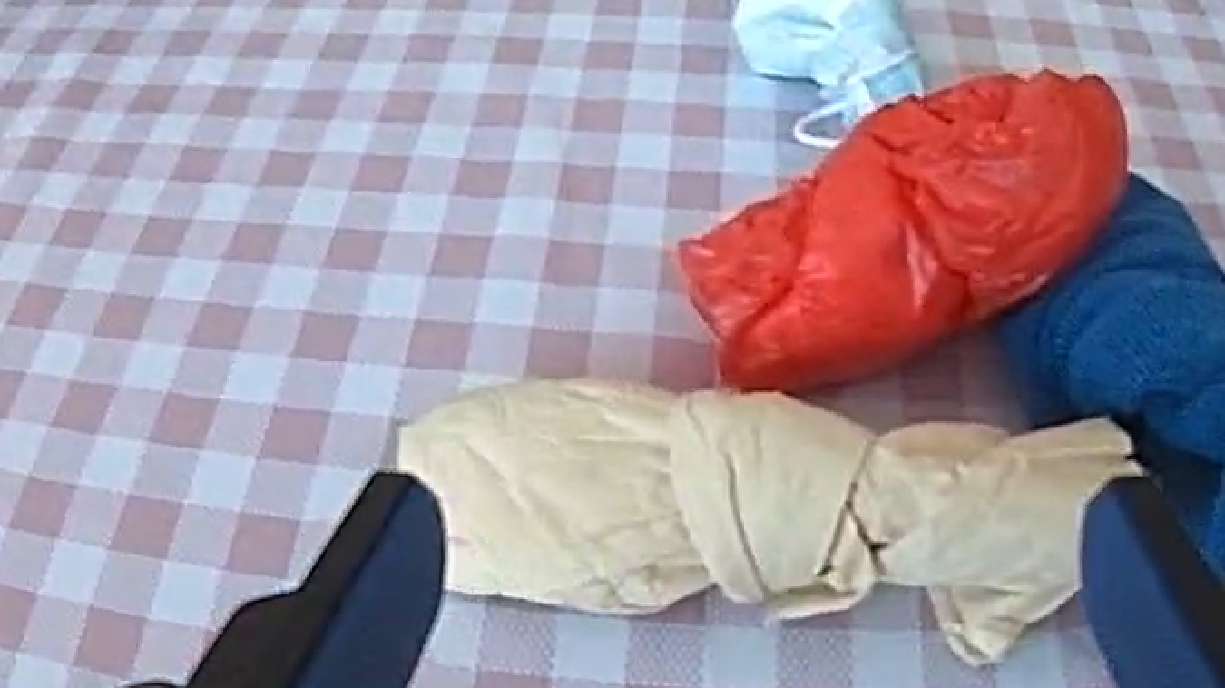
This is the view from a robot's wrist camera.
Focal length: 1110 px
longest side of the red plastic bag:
9.7 cm
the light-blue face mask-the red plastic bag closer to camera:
the red plastic bag
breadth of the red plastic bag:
4.9 cm
